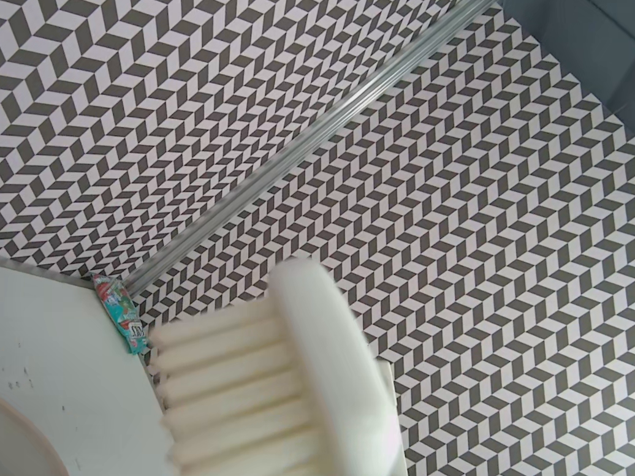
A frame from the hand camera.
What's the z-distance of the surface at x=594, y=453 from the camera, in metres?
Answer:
I'd say 0.685 m.
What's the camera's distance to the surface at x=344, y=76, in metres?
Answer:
Its depth is about 0.839 m.
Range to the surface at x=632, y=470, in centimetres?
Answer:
Estimated at 67.2 cm.
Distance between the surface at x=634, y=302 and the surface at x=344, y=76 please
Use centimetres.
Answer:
I'd say 60.4 cm.
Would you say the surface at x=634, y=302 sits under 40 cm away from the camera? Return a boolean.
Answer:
false
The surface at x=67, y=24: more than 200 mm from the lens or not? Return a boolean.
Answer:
true
